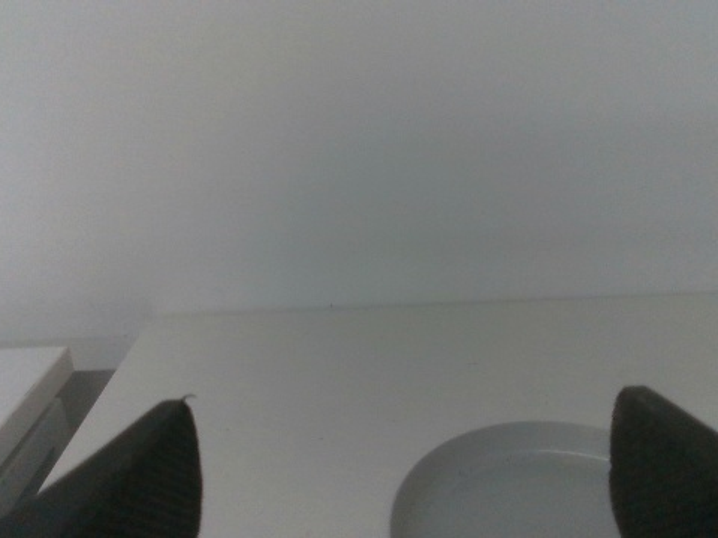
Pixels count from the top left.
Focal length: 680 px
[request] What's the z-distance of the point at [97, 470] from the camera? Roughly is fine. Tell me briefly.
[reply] 9 cm, roughly.
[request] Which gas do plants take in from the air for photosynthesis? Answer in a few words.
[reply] Carbon dioxide.
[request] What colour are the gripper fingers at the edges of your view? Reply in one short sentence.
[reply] Your gripper fingers are black.
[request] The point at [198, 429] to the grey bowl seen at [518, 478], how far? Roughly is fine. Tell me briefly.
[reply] About 22 cm, straight-line.
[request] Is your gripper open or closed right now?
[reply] It is open.
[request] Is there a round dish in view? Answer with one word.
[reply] Yes
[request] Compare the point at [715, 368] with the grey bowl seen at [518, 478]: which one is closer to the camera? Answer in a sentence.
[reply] Pretty sure it's the grey bowl seen at [518, 478].
